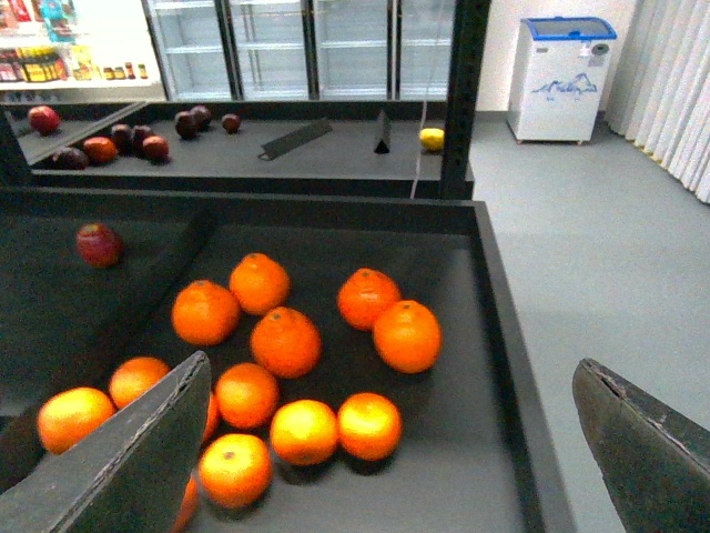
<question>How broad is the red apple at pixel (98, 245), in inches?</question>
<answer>Something like 3.8 inches.</answer>
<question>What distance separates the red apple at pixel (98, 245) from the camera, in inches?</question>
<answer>That's 33.0 inches.</answer>
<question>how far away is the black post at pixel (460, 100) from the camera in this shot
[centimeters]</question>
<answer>Roughly 84.3 centimeters.</answer>
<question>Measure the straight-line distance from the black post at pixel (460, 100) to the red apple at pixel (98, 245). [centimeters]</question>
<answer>About 74.7 centimeters apart.</answer>
